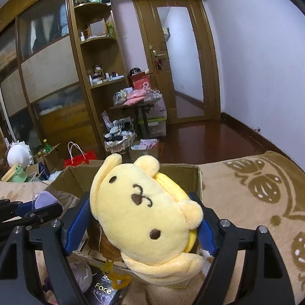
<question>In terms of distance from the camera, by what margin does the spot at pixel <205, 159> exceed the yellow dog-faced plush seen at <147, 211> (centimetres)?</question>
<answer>113.7</answer>
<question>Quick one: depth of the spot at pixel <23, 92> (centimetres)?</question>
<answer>95.1</answer>
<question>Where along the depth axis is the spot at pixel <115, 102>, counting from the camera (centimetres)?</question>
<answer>119.4</answer>
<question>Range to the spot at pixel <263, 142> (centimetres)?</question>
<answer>112.8</answer>
